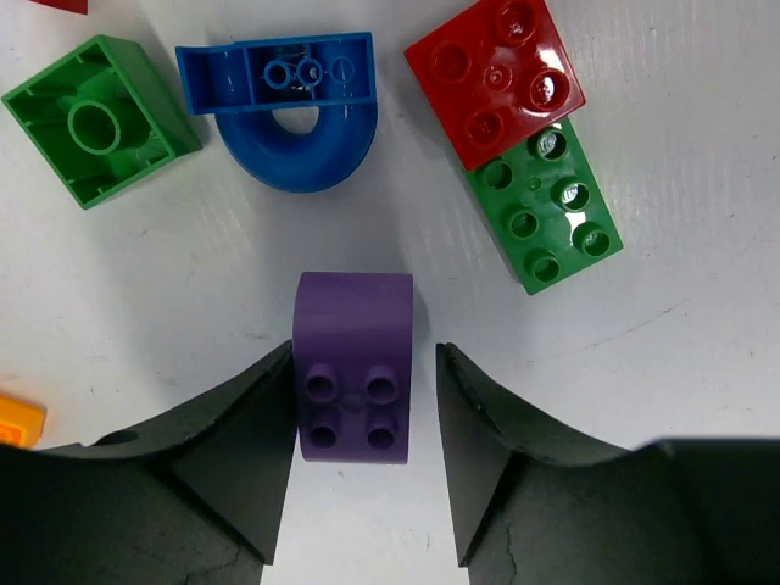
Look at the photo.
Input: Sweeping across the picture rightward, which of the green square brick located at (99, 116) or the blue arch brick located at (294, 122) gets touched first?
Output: The green square brick.
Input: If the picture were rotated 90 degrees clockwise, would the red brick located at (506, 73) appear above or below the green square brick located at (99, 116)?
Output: Below.
